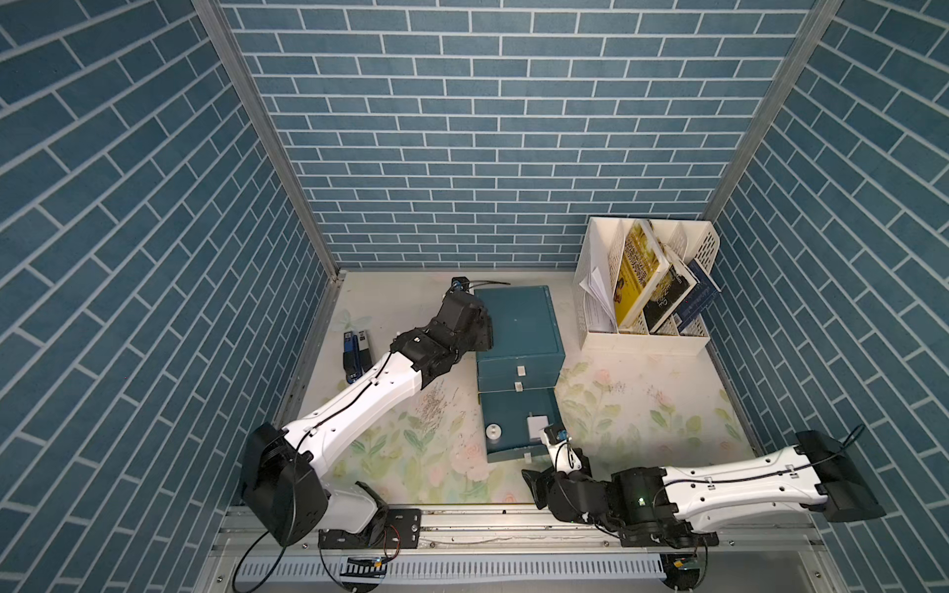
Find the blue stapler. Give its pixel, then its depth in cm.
(351, 343), 102.0 cm
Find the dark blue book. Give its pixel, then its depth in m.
(706, 288), 0.975 m
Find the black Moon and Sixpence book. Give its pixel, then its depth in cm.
(670, 291), 97.3 cm
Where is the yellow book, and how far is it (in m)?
(645, 262), 0.934 m
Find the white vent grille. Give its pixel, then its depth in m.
(273, 569), 0.348 m
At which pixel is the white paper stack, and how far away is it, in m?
(592, 282), 0.854 m
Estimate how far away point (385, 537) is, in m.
0.74
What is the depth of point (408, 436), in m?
0.88
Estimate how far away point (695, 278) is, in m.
0.93
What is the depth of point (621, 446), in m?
0.88
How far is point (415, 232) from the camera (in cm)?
115.7
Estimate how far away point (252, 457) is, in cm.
42.0
